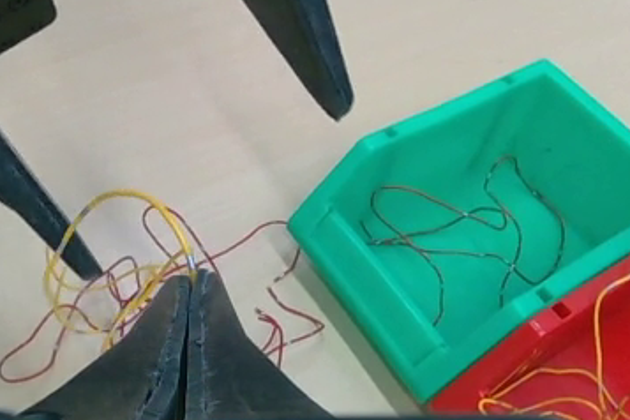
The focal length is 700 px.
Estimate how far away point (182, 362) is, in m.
0.097
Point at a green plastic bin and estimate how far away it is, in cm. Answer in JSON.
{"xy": [526, 143], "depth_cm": 43.7}
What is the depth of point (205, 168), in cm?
44.7
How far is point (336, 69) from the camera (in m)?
0.199
